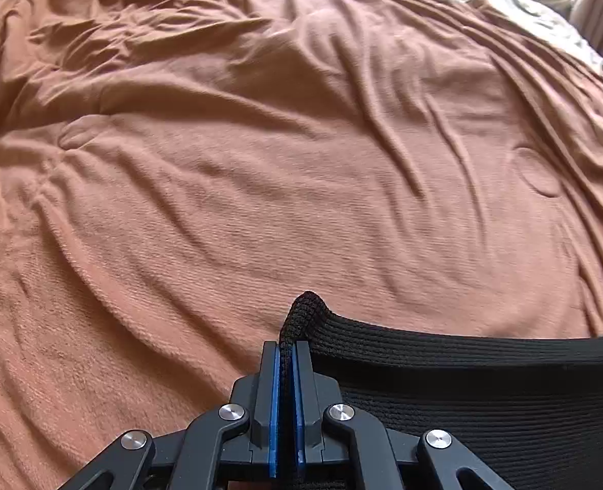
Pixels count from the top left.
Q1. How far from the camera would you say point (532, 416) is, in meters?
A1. 0.096

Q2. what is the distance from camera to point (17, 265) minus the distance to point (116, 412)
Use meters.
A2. 0.034

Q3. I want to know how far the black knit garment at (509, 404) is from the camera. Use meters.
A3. 0.101

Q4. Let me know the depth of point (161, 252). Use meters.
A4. 0.148

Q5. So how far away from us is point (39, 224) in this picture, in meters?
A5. 0.156

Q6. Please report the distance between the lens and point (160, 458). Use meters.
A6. 0.055

